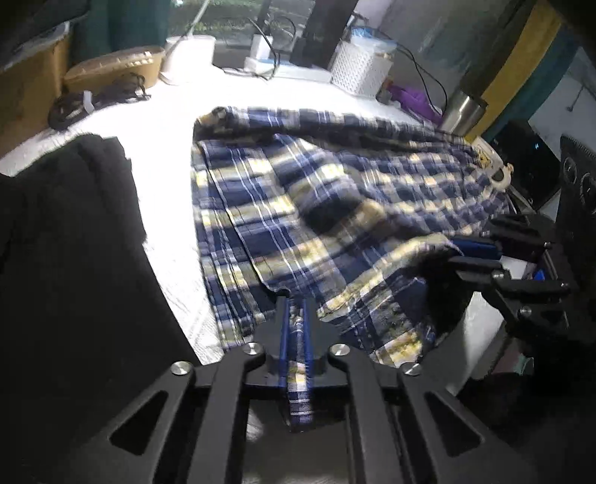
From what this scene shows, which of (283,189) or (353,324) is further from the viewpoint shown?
(283,189)

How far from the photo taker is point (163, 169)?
164 mm

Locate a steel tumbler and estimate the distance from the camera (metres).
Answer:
[463,115], 0.388 metres

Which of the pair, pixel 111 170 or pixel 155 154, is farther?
pixel 155 154

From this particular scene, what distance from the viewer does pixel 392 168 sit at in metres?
0.244

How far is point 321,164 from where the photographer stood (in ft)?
0.551

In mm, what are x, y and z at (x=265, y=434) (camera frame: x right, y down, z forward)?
(-17, 103, 91)

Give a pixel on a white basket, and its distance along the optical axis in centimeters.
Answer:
(362, 70), 37.8 centimeters

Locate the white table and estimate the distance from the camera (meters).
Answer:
(163, 148), 0.177 meters

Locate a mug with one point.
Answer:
(493,167)

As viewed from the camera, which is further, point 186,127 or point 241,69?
point 241,69

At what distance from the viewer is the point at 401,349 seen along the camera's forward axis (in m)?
0.096

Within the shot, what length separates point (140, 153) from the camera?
16.5 centimetres

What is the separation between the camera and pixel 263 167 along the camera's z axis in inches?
7.14

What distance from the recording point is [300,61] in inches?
14.73

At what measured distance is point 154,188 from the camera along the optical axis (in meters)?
0.151

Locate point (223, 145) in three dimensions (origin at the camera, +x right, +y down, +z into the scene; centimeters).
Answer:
(-6.4, -8.4, 18.0)

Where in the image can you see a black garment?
(73, 231)

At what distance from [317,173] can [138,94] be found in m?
0.285

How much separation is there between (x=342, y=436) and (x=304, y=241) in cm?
13.0

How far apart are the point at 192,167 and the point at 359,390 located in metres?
0.185

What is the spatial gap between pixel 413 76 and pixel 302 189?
626 mm
